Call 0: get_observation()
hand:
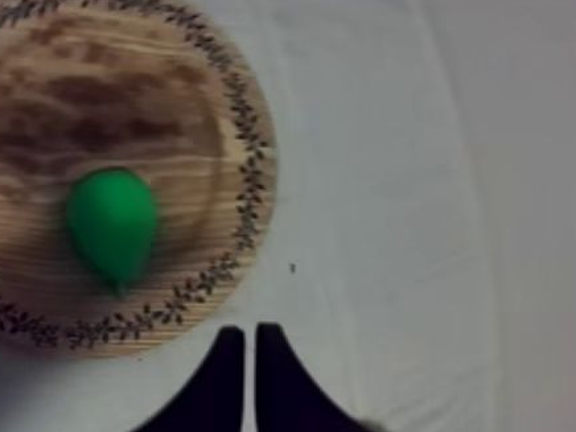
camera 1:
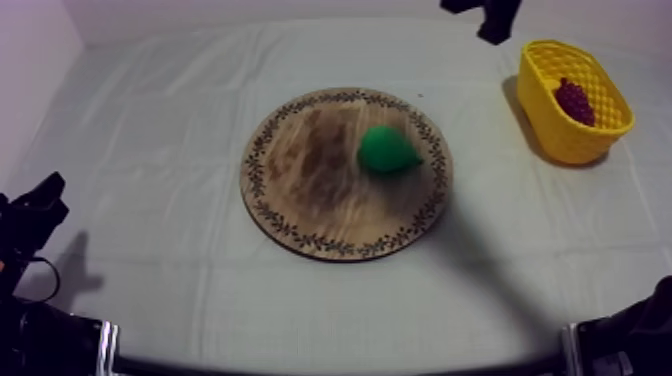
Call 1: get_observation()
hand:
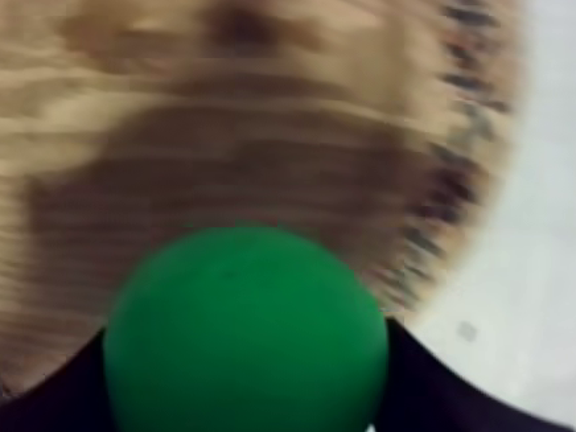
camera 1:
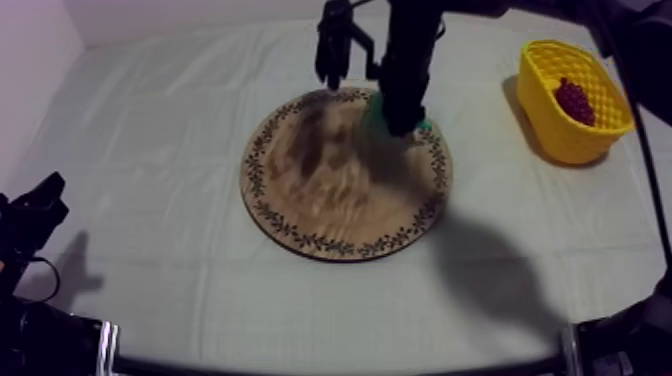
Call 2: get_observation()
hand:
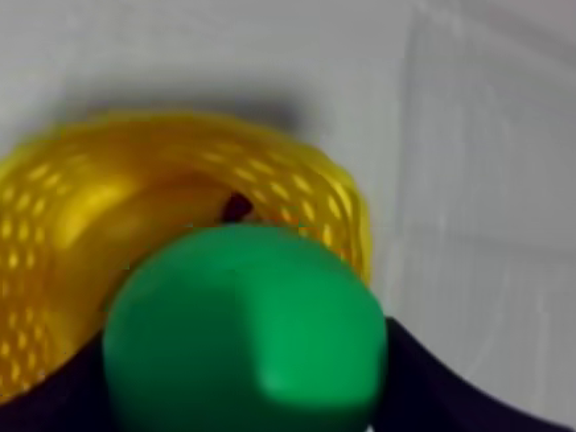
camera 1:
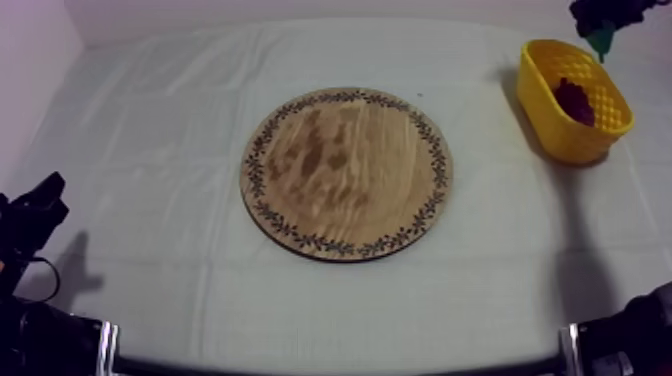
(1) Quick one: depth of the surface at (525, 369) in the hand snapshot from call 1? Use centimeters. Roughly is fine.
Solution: Approx. 24 centimetres.
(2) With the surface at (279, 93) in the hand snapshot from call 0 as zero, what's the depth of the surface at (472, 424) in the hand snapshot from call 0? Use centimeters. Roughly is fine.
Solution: Approx. 10 centimetres.
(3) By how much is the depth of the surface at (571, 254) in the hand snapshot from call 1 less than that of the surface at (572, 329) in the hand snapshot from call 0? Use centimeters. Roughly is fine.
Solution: 27 centimetres.
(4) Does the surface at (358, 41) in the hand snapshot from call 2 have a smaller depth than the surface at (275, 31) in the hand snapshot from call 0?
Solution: Yes.
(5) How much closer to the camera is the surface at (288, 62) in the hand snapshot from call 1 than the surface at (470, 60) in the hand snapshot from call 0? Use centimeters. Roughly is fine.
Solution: 35 centimetres.
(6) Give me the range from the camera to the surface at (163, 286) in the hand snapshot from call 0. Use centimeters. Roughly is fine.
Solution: Approx. 38 centimetres.
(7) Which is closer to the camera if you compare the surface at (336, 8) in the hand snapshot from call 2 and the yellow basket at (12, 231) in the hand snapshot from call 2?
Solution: The yellow basket at (12, 231) in the hand snapshot from call 2.
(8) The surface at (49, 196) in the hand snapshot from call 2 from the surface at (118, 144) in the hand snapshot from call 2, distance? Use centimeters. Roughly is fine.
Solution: Approx. 4 centimetres.
